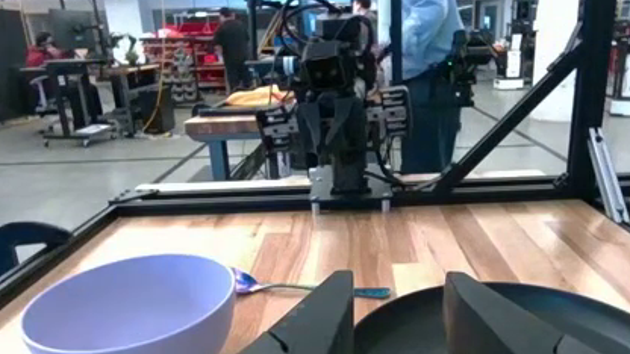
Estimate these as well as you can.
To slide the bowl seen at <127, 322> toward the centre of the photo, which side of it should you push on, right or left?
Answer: left
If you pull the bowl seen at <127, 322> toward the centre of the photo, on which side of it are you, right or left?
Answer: right
